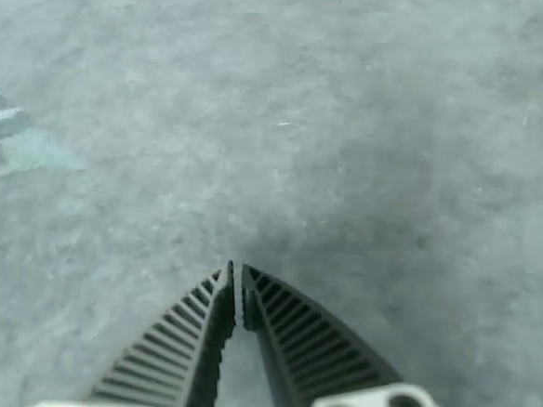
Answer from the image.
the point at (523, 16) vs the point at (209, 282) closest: point at (209, 282)
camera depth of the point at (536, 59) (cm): 17.2
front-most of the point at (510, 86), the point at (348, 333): point at (348, 333)
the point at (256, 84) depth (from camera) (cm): 17.7
